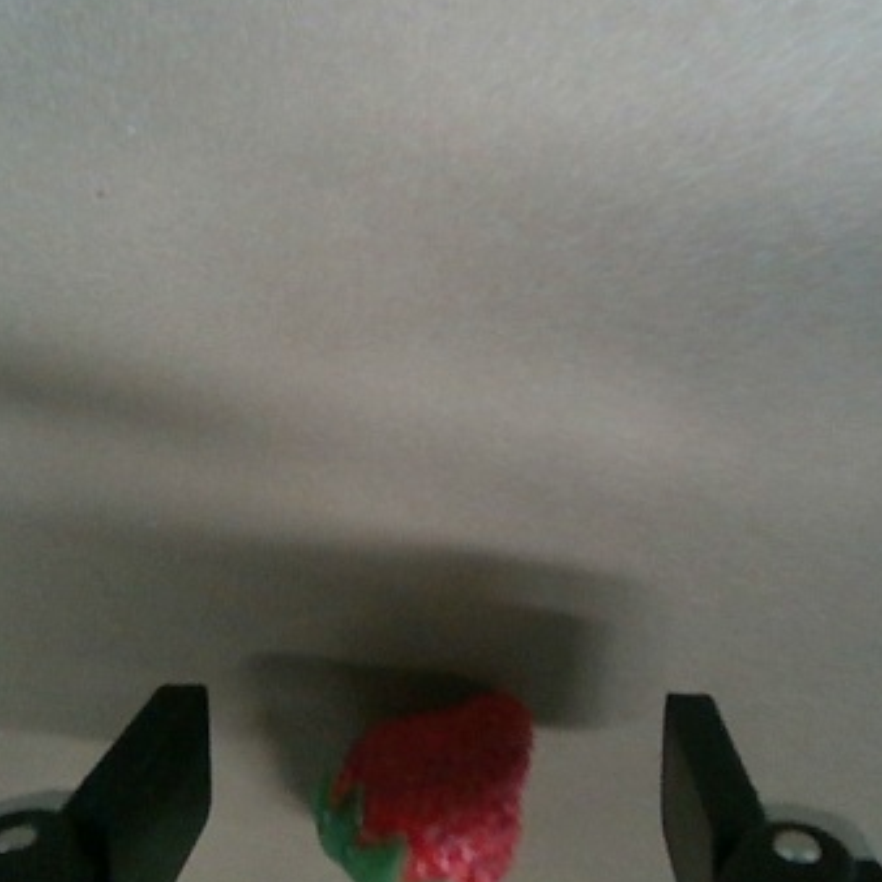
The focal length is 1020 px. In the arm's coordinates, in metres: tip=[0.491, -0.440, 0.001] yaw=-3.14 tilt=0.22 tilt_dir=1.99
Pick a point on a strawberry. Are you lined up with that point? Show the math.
Strawberry: at (418, 818)
Going straight down, the gripper lands at: (435, 769)
Gap right in the picture: about -0.003 m
Gap up in the picture: about 0.005 m (measured parallel to the ground, though from here the point appears below the landing spot)
Picture right, in the arm's axes = (cos(yaw), sin(yaw)) = (cos(-3.14), sin(-3.14)) = (-1.000, -0.002)
Picture up, in the arm's axes = (-sin(yaw), cos(yaw)) = (0.002, -1.000)
Move = gap right * picture right + gap up * picture up = -0.003 * (-1.000, -0.002) + 0.005 * (0.002, -1.000) = (0.003, -0.005) m
New position = tip + move = (0.491, -0.440) + (0.003, -0.005) = (0.494, -0.445) m
Distance to move = sqrt(0.003^2 + (-0.005)^2) = 0.006 m
Lined up (within 0.02 m)? 0.006 < 0.02, so yes
